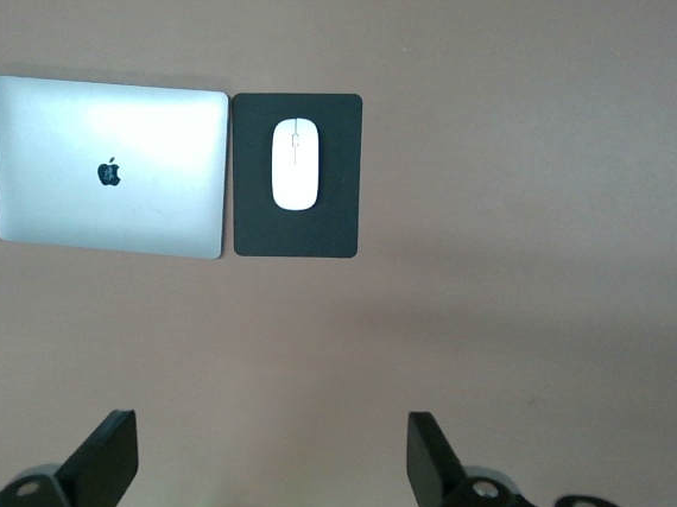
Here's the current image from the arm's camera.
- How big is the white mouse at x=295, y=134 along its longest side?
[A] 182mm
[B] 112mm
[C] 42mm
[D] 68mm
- [B]
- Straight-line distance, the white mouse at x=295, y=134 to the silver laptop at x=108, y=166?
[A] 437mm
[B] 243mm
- [B]
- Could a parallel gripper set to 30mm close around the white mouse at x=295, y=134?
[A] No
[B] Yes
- [A]
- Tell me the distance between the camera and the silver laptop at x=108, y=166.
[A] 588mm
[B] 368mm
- [A]
